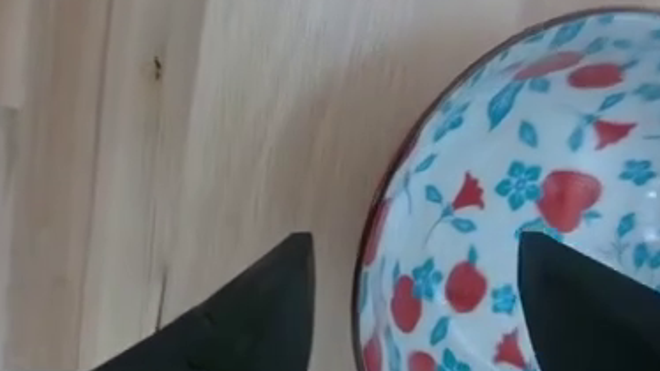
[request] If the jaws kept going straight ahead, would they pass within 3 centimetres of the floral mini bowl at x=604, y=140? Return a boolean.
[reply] False
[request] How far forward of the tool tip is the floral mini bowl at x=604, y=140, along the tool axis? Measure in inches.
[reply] Approximately 2.2 inches.
